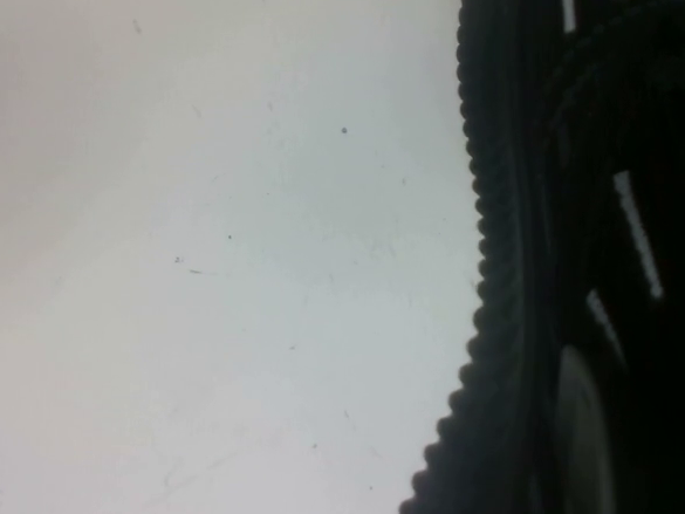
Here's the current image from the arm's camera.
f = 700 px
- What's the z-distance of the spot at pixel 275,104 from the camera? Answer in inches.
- 16.7 in
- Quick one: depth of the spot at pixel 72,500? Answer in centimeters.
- 35.4 cm
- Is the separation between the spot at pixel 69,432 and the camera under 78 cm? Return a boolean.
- true
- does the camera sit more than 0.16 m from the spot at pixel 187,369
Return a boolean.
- true
